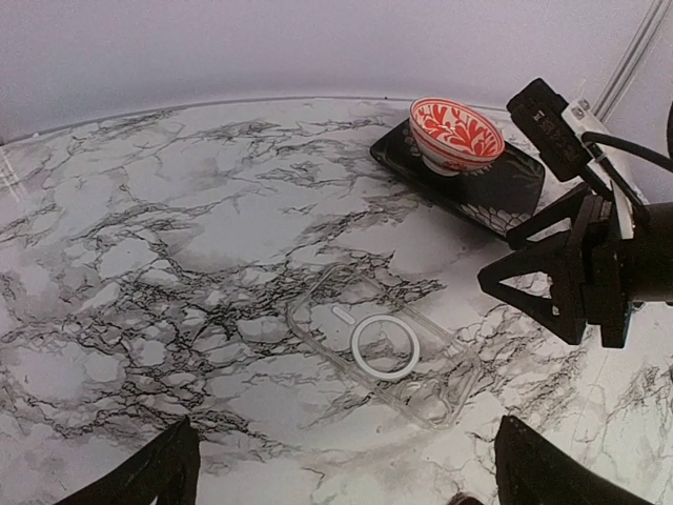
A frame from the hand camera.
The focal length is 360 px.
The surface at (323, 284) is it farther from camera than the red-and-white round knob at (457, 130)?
No.
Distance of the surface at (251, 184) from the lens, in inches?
13.9 in.
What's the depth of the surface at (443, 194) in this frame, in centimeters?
37.2 cm.
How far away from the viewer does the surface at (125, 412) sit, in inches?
8.2 in.
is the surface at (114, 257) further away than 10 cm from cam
Yes.
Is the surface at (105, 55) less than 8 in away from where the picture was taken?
No.
